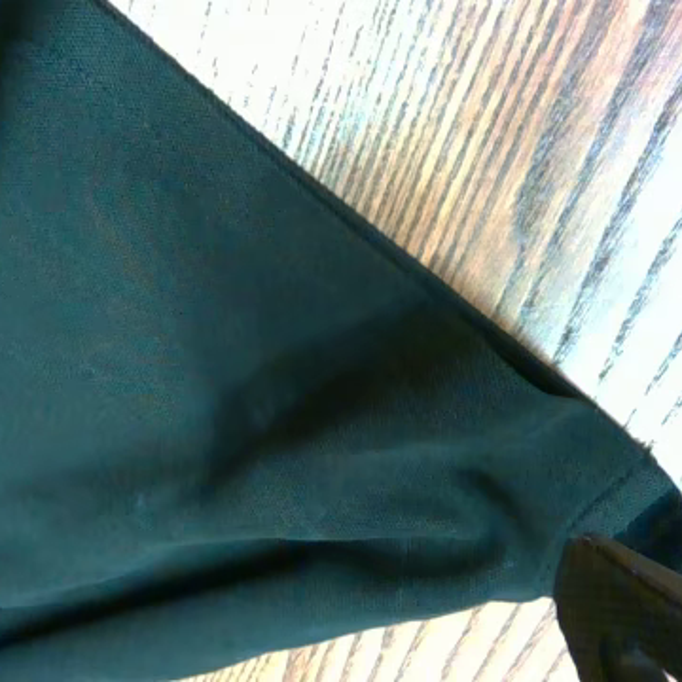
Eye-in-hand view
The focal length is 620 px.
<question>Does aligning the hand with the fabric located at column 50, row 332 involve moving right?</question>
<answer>No.</answer>
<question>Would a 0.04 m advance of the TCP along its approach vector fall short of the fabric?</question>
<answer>Yes.</answer>
